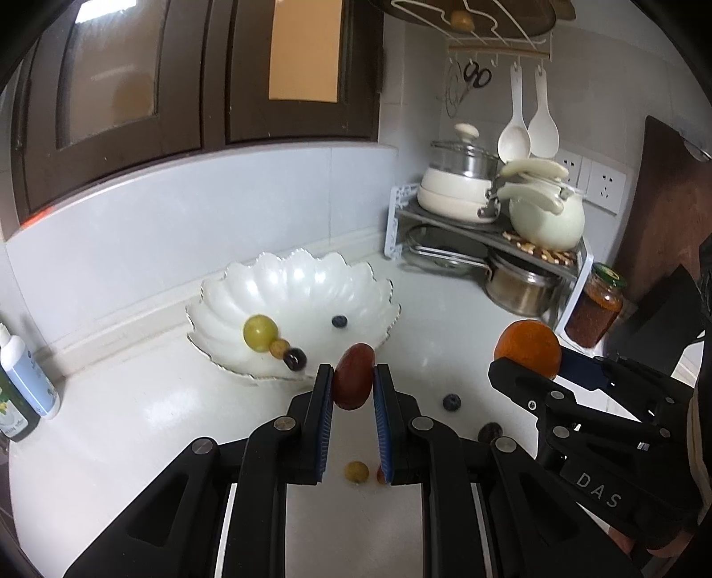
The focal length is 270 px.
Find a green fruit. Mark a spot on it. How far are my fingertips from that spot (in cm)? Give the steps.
Where the fingertips would meet: pixel (352, 373), depth: about 13.1 cm
Green fruit: pixel (260, 330), depth: about 33.3 cm
Forward = object depth - fingertip depth = 33.3 - 13.1 = 20.2 cm
Right of the fingertips: about -11.6 cm
Down from the fingertips: about 0.1 cm
Total distance = sqrt(forward^2 + right^2 + down^2) = sqrt(20.2^2 + (-11.6)^2 + 0.1^2) = 23.3 cm
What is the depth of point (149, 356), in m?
0.329
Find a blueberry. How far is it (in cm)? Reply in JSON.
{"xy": [451, 402], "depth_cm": 29.0}
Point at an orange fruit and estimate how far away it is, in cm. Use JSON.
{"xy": [527, 342], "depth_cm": 12.7}
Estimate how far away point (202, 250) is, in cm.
38.5
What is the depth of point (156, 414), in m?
0.254
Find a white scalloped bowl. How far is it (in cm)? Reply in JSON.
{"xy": [300, 290], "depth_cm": 46.2}
